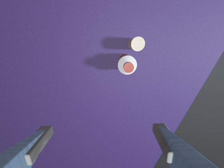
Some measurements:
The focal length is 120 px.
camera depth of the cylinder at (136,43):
0.334 m
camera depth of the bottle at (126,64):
0.319 m
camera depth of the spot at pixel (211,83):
1.250 m
